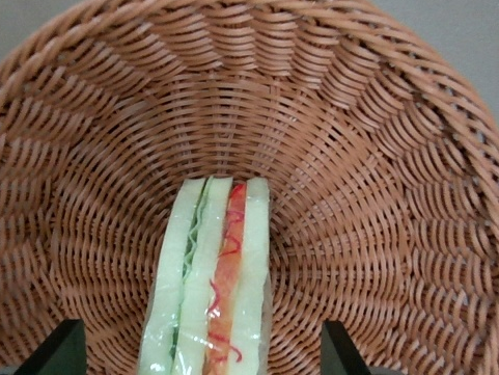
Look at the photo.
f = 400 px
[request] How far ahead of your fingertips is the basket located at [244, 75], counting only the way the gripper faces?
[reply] 7.1 centimeters
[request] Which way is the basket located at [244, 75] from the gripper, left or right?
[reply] Right
